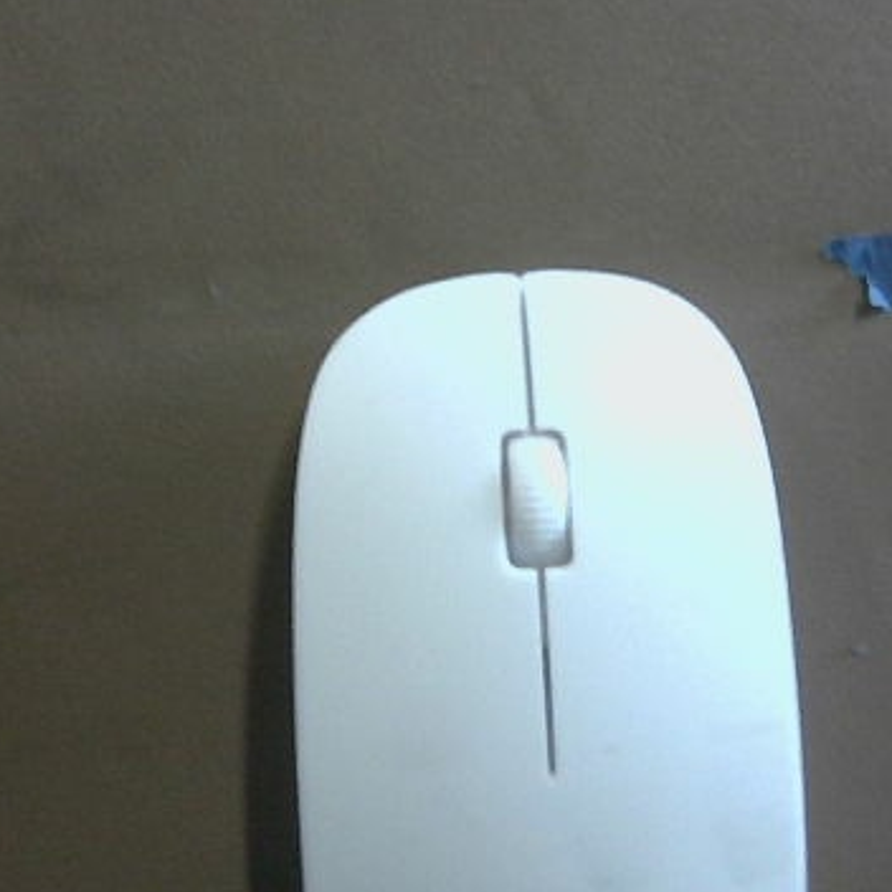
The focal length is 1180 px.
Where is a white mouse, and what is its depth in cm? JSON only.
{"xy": [551, 743], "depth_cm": 12.9}
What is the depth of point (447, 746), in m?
0.130
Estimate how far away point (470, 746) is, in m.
0.130
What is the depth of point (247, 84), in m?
0.153
